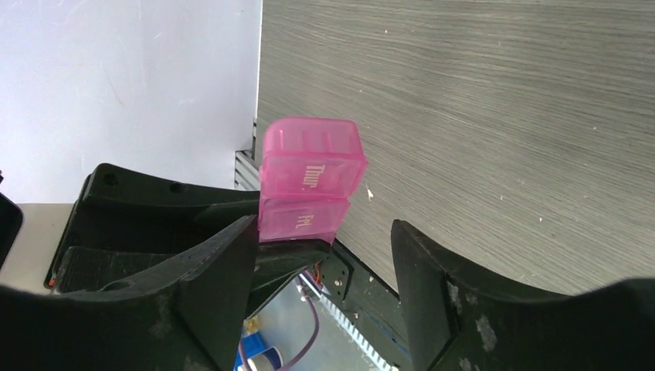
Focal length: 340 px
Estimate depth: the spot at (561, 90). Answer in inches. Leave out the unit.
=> 10
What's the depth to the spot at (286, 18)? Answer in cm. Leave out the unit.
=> 50
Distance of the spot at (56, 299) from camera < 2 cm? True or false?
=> False.
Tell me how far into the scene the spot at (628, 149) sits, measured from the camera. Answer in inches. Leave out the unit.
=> 9
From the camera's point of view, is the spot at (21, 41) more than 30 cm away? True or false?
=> True.
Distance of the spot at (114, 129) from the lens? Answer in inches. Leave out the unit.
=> 23
